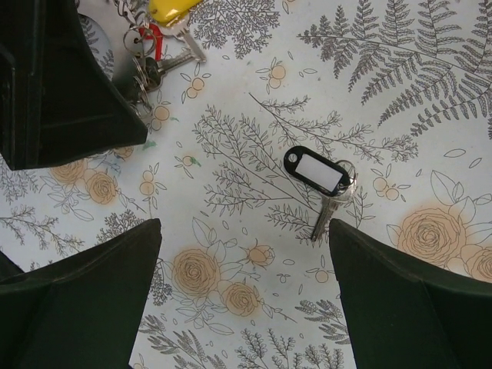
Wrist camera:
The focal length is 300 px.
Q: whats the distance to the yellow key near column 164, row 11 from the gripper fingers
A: 17.5 cm.
